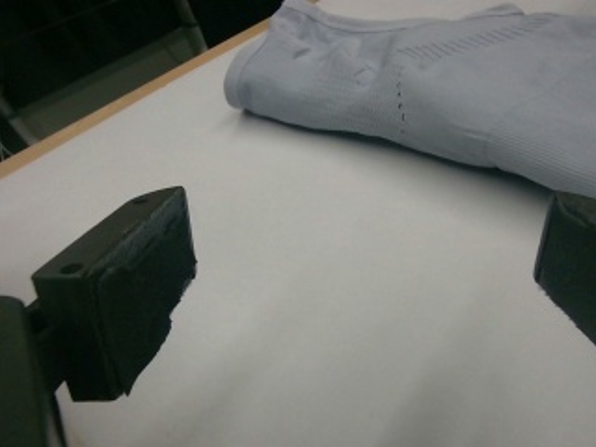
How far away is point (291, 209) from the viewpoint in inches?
9.17

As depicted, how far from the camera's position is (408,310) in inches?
6.48

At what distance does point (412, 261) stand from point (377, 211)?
0.132ft

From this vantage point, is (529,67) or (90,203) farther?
(90,203)

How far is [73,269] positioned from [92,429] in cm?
12.6

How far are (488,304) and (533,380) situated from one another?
0.033 meters

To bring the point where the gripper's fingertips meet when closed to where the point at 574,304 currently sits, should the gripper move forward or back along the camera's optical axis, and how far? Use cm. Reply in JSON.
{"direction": "back", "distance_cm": 2.9}

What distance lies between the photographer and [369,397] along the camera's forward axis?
0.468 feet

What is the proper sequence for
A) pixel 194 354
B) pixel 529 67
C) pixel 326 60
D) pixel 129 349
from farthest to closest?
pixel 326 60, pixel 529 67, pixel 194 354, pixel 129 349

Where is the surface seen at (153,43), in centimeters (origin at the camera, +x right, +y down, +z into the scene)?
(-59.0, -74.2, 172.1)

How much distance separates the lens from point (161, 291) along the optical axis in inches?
3.31

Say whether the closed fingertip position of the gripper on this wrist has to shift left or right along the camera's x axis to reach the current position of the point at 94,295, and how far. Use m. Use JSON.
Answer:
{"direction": "left", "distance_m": 0.047}

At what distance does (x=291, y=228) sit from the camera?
220 millimetres

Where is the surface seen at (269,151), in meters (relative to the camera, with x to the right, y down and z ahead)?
(-0.019, -0.050, 0.285)

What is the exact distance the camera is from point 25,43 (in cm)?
145.3

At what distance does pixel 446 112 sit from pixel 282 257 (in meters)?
0.110

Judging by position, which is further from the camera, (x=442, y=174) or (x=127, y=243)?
(x=442, y=174)

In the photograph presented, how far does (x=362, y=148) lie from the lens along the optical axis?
0.856 ft

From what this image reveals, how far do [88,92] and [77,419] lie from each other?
1665 millimetres

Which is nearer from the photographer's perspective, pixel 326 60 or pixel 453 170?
pixel 453 170

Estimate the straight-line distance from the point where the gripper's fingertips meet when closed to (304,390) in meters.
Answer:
0.082

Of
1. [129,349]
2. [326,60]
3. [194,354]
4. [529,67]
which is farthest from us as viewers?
[326,60]

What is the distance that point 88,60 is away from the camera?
1.625 m

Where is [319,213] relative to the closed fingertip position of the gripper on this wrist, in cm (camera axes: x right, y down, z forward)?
(-0.2, -0.1, 11.7)

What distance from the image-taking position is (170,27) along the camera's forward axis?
1.785 m

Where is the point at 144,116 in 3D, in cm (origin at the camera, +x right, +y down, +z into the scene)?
(-14.2, -10.0, 39.1)

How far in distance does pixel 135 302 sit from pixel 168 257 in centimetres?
1.4
